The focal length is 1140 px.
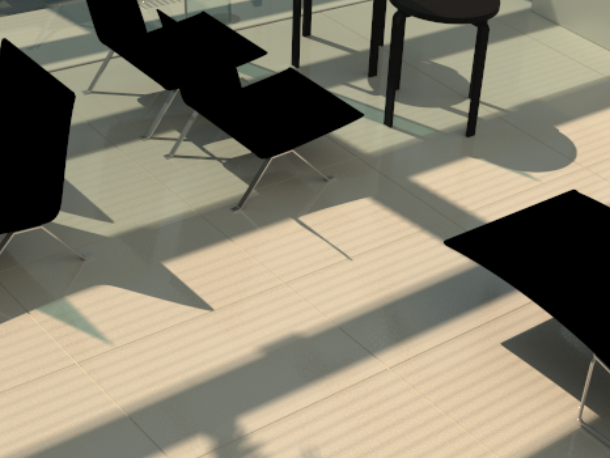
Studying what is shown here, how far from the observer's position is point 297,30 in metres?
7.81

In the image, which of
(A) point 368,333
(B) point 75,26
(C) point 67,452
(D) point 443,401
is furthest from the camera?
(B) point 75,26

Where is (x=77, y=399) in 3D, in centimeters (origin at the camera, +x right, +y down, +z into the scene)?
(-97, 74, 502)

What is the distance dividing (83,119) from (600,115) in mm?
3297

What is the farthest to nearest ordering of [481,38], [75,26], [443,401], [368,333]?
[75,26], [481,38], [368,333], [443,401]

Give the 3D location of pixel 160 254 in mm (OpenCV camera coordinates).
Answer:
(-728, 141, 5989)

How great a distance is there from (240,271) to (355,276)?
582 millimetres

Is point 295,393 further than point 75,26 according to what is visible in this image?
No

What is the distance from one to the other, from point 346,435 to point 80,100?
3.36m

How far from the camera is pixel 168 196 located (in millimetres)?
6468

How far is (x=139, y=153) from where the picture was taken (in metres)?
6.86

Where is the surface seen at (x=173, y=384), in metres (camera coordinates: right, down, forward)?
(-0.58, 0.69, 5.13)

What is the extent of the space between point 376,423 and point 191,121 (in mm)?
2548

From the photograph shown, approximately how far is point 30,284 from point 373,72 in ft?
10.2

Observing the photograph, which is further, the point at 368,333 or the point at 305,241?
the point at 305,241

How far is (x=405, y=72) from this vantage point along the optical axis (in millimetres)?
7995

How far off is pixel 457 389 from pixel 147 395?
54.5 inches

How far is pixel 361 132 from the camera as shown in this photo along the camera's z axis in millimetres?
7222

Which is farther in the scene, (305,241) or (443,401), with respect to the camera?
(305,241)

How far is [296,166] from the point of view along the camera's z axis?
22.4 feet

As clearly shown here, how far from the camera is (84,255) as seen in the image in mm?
5937

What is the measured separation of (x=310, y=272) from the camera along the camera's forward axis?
5.91 m

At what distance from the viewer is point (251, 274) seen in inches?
231
